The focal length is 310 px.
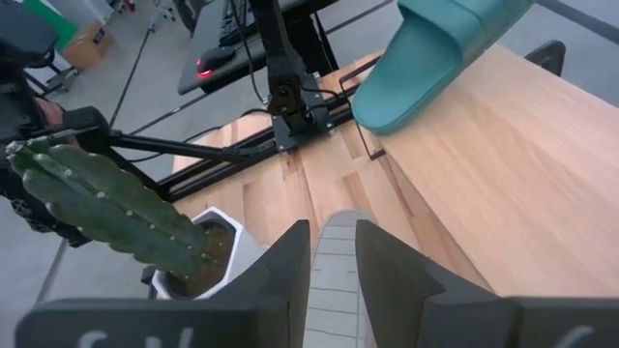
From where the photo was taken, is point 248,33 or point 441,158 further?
point 248,33

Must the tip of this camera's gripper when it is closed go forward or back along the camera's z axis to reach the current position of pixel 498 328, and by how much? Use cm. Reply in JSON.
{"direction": "back", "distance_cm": 6.9}

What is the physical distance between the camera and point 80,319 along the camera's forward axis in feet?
0.114

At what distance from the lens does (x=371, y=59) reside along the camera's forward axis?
0.745 meters

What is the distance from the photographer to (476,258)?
26.8 cm

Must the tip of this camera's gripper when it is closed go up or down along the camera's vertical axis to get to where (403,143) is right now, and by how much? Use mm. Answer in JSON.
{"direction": "up", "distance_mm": 57}

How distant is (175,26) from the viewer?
15.181 ft

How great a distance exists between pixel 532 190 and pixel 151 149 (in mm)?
605

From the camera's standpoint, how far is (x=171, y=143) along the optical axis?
0.620m

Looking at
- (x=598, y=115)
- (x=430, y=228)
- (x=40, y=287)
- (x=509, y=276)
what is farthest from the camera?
(x=40, y=287)

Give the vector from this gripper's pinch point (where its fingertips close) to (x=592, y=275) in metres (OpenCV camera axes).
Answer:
(0.201, 0.056, 0.121)

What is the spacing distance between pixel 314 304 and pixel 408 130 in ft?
0.797

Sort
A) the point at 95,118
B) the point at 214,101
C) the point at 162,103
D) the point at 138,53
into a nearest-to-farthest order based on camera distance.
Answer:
the point at 95,118 → the point at 214,101 → the point at 162,103 → the point at 138,53

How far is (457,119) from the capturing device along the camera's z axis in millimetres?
364

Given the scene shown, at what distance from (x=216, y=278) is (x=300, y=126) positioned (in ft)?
1.180

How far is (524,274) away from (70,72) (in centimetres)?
663.3

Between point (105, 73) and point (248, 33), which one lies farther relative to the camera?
point (105, 73)

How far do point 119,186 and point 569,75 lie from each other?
1866 millimetres

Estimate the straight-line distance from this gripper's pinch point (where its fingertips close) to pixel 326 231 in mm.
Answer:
370

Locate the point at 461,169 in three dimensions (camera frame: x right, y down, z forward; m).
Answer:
(0.160, -0.006, 0.324)

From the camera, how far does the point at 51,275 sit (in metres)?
2.157

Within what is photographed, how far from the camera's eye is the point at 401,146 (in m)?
0.373

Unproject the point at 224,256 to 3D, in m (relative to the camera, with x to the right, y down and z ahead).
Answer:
(-0.106, 0.104, 0.403)

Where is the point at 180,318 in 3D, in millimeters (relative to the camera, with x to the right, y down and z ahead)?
(-14, 16, 35)

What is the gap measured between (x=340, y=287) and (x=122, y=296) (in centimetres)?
185.1

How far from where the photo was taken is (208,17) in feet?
3.777

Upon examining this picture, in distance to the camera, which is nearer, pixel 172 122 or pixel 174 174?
pixel 174 174
